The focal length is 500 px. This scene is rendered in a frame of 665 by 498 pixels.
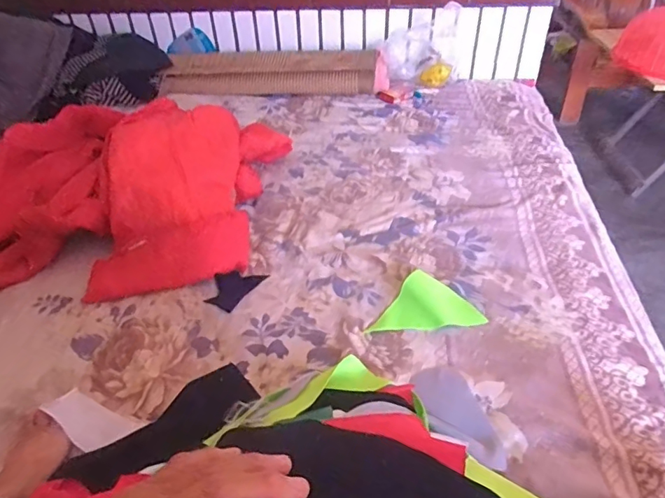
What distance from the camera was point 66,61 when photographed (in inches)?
49.98

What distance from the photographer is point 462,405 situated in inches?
26.93

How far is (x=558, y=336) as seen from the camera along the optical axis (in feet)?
2.539

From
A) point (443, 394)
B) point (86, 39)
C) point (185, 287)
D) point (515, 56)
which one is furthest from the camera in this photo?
point (515, 56)

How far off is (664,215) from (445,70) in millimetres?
1168

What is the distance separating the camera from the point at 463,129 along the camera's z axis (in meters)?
1.292

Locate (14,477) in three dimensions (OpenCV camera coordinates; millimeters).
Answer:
(-359, 258, 563)

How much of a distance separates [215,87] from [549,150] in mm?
916

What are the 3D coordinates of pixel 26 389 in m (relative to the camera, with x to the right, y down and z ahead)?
(-0.428, 0.197, 0.701)

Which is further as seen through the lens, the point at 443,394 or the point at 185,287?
the point at 185,287

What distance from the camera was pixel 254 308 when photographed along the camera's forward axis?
82.1cm

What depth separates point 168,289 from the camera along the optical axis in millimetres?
850

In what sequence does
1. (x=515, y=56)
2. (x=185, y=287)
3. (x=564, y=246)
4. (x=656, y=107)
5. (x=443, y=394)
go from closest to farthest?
(x=443, y=394), (x=185, y=287), (x=564, y=246), (x=515, y=56), (x=656, y=107)

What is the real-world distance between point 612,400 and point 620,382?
0.038 meters

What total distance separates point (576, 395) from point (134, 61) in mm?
1310

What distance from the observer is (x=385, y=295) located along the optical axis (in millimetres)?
855

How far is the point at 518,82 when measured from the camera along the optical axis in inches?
59.03

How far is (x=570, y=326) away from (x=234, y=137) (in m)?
0.740

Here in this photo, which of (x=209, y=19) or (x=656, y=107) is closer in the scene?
(x=209, y=19)

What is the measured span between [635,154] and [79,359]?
226.9 centimetres

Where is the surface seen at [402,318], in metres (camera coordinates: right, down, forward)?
(0.115, 0.113, 0.814)

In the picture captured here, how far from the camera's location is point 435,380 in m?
0.714

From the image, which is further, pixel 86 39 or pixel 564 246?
pixel 86 39
